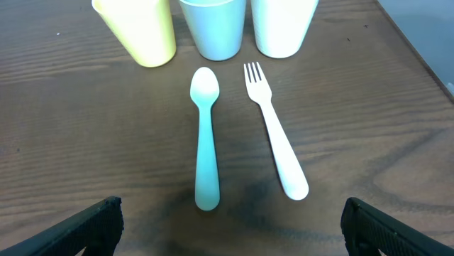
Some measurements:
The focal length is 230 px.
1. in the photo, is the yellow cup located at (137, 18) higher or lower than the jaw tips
higher
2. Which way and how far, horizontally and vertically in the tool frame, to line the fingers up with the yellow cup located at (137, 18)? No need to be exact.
left by 0.09 meters / up by 0.07 meters
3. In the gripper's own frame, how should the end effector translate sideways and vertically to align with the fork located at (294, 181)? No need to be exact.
right by 0.06 meters / down by 0.06 meters
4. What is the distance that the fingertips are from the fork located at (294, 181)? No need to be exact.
0.12 meters
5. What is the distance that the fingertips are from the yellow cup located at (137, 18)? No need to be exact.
0.21 meters
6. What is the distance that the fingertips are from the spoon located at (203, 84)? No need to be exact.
0.19 meters
